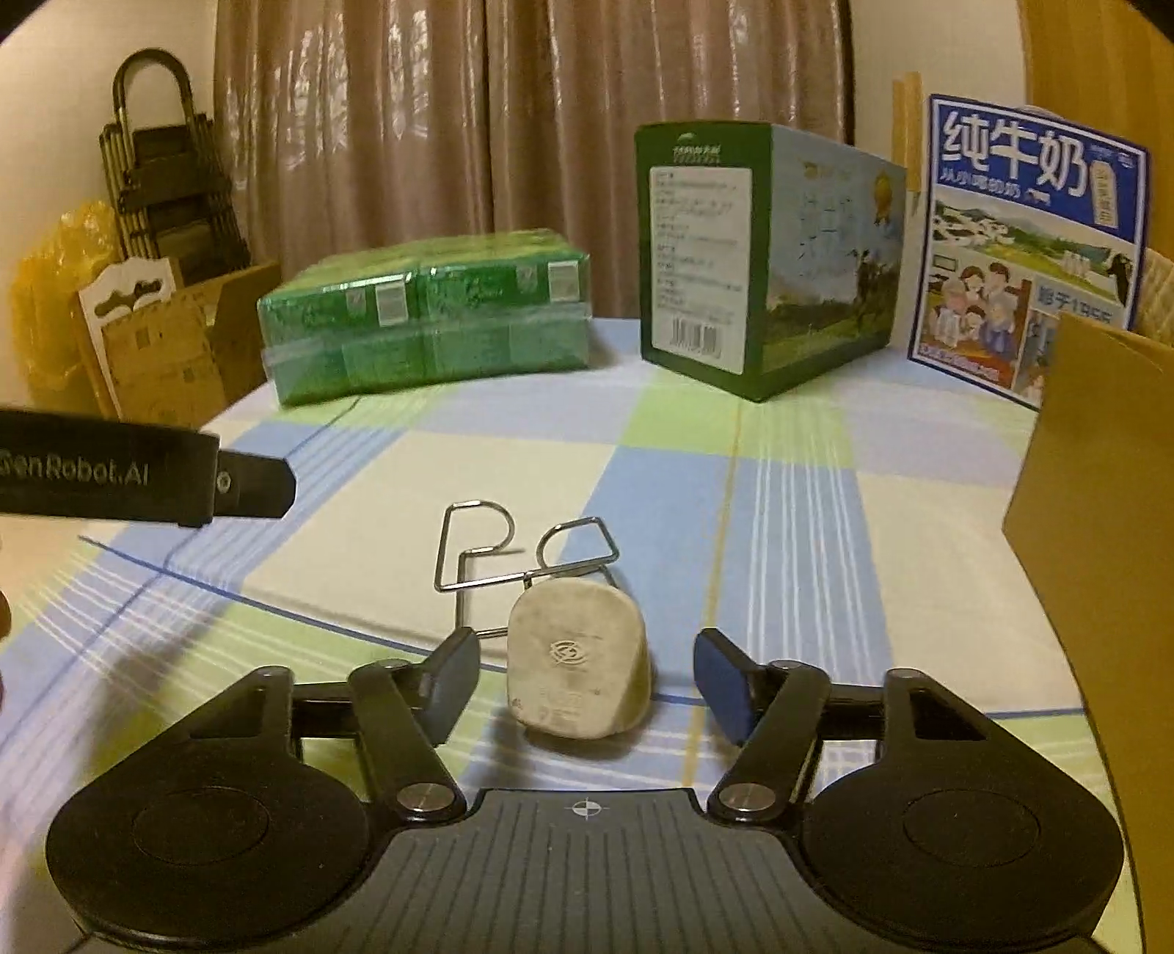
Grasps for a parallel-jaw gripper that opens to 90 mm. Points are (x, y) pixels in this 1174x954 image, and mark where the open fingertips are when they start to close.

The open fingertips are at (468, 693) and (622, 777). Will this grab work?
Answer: No

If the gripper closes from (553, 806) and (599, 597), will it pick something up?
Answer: Yes

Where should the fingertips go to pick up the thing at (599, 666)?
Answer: [[478, 693], [679, 678]]

